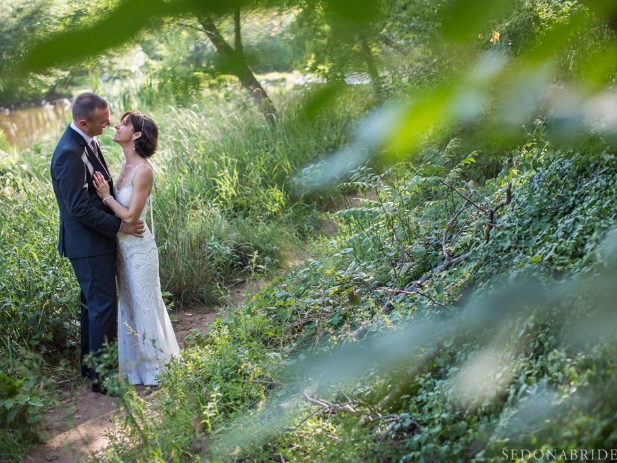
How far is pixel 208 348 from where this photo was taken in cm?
404

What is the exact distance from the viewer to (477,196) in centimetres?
496

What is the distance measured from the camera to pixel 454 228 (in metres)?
4.70

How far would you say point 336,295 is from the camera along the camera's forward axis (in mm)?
4275

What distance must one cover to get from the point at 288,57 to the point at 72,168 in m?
3.25

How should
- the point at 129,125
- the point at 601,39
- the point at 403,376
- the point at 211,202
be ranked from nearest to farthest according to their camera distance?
the point at 601,39, the point at 403,376, the point at 129,125, the point at 211,202

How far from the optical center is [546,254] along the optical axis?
123 inches

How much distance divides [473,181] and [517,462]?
3.95 meters

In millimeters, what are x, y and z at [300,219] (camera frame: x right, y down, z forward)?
(-93, -141, 6842)

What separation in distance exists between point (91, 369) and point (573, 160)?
3.53 metres

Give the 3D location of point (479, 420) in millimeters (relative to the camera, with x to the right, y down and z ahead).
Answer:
(746, 823, 2564)

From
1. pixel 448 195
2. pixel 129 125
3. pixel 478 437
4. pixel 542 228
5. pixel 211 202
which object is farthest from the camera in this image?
pixel 211 202

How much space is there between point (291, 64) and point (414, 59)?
236 millimetres

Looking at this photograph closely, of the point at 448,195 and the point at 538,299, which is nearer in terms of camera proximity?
the point at 538,299

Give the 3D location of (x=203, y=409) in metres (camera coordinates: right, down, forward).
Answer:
(-0.57, 0.97, 3.23)

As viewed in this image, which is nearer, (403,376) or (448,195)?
(403,376)

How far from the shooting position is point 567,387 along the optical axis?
7.18 feet

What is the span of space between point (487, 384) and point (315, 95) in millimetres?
1763

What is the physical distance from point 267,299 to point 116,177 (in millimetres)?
3539

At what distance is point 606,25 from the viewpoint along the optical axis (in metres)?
1.15

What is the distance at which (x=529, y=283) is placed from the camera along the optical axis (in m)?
1.80

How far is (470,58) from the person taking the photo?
1.08 m

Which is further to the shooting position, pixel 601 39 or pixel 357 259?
pixel 357 259
